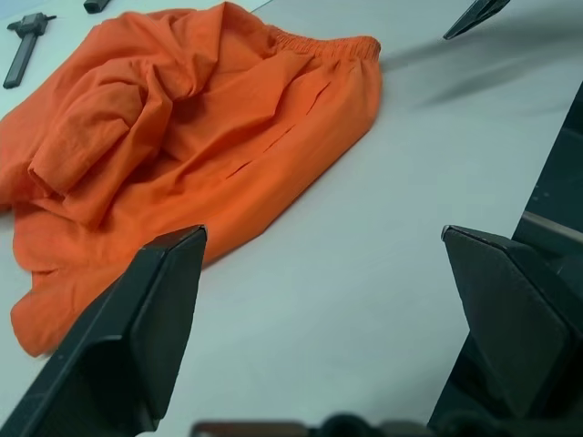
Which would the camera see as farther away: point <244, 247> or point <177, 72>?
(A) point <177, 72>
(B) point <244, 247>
(A) point <177, 72>
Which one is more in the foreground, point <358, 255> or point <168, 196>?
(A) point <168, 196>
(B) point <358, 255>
(B) point <358, 255>
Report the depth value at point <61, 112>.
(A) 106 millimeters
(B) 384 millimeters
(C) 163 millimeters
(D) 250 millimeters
(D) 250 millimeters
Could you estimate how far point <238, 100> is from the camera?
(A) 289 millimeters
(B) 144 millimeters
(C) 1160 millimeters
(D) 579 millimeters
(A) 289 millimeters
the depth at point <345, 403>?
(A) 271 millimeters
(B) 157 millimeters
(B) 157 millimeters
